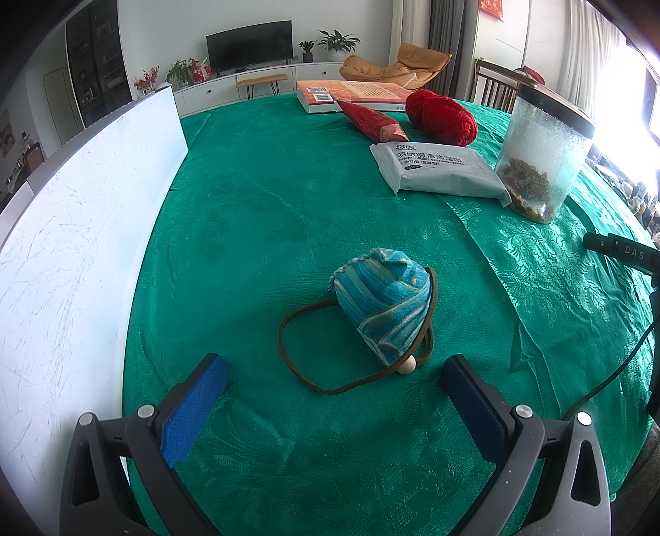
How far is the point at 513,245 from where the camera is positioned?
0.16m

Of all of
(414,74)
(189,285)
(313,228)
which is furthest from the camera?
(414,74)

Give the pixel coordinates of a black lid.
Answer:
[555, 107]

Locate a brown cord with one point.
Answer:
[300, 374]

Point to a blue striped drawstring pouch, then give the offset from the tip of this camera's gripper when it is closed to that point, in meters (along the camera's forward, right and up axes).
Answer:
[386, 302], offset (-0.037, 0.020, 0.027)

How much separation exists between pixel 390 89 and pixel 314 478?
1.691 ft

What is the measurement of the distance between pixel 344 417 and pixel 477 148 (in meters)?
0.34

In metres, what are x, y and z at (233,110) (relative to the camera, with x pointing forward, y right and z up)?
(0.355, -0.182, 0.312)

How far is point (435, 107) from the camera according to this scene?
0.23m

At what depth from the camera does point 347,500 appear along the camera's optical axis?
0.243 feet

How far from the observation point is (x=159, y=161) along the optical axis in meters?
0.18

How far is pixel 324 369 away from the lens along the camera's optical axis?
0.11 metres

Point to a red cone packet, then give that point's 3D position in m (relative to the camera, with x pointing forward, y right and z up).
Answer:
(371,119), at (0.234, 0.042, 0.179)

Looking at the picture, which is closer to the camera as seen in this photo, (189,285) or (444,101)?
(189,285)

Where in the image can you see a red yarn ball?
(444, 111)

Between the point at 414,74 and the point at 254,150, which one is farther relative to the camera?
the point at 414,74

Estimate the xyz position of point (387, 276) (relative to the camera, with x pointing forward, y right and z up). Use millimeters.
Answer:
(91, 20, 2)

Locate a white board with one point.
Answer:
(74, 230)

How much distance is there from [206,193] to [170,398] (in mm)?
178

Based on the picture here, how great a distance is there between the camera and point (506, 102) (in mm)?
1323

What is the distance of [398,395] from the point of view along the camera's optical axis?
0.10m

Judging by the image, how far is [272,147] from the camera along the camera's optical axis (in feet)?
0.79

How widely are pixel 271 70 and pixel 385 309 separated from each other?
8.924 feet
